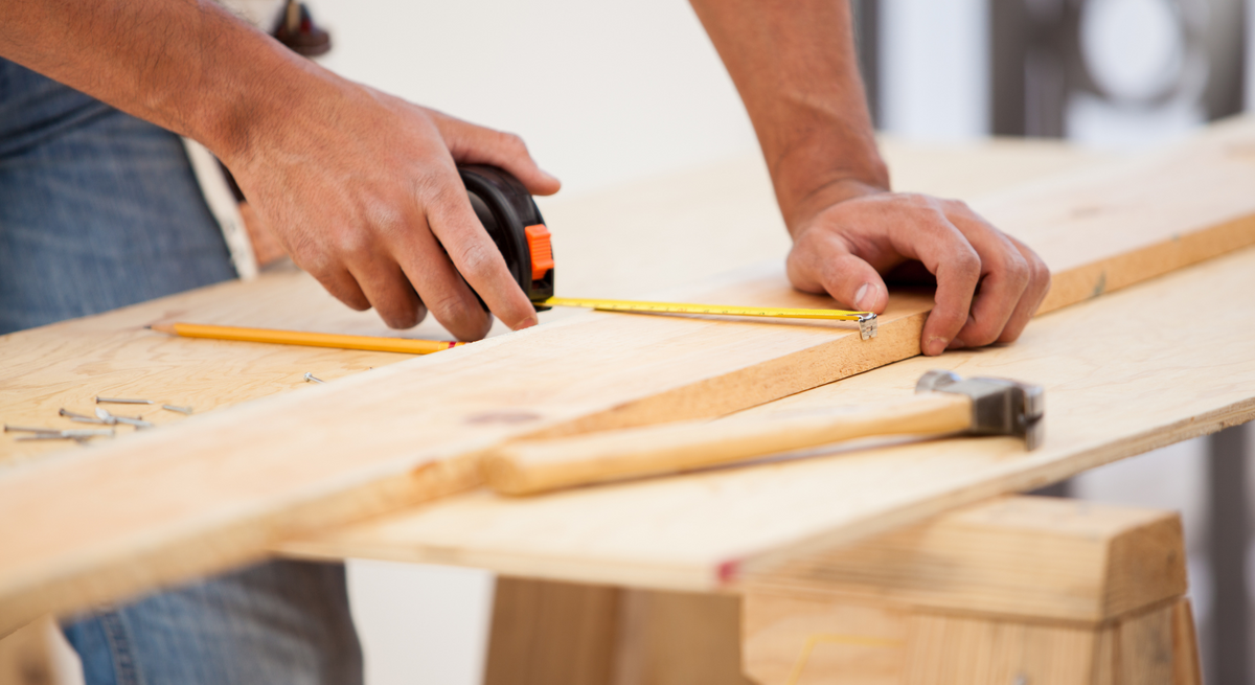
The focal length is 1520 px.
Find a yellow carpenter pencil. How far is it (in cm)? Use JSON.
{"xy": [302, 339], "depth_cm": 91.5}
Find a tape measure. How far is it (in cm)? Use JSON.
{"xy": [538, 255], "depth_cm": 89.6}
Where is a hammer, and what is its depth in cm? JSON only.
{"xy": [770, 434], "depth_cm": 69.3}
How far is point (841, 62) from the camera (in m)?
1.06
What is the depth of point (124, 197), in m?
1.15
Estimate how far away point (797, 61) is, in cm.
105.4
